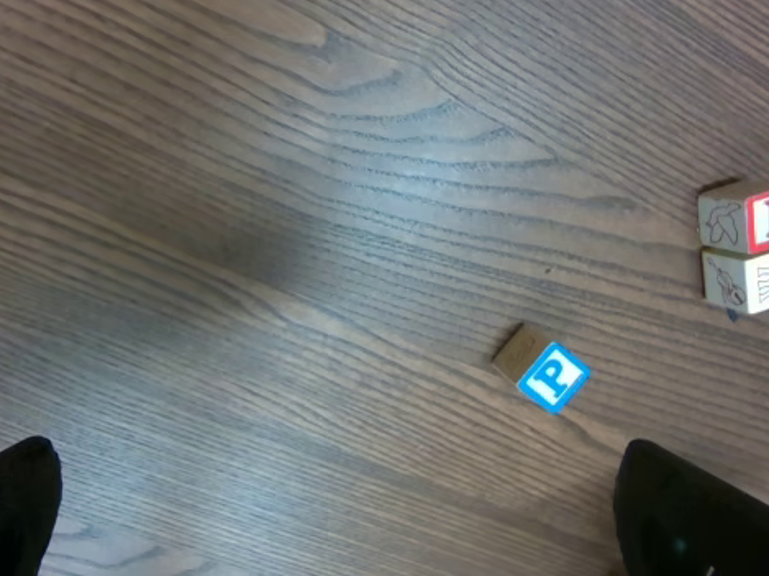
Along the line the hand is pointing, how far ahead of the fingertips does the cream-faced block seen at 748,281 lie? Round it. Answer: approx. 18 cm
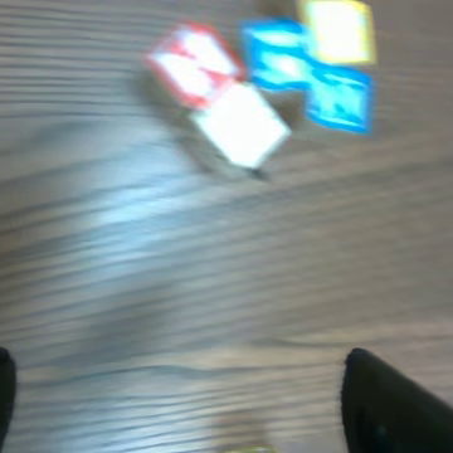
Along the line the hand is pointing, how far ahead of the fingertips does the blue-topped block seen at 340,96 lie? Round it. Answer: approx. 13 cm
